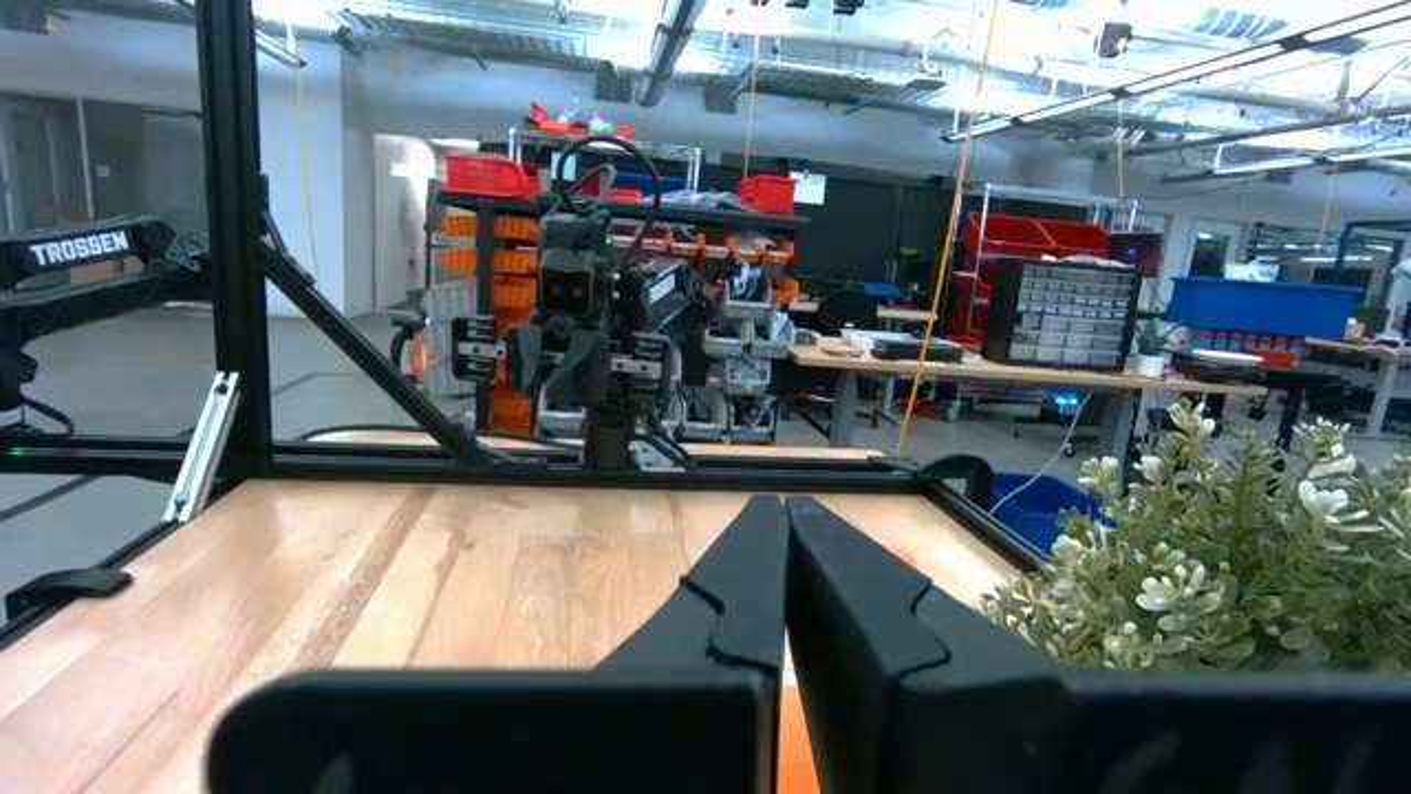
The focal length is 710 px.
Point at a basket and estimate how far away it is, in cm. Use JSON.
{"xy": [488, 175], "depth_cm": 241.1}
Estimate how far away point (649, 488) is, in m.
0.748
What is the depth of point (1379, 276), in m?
4.071
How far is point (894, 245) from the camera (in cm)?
404.6
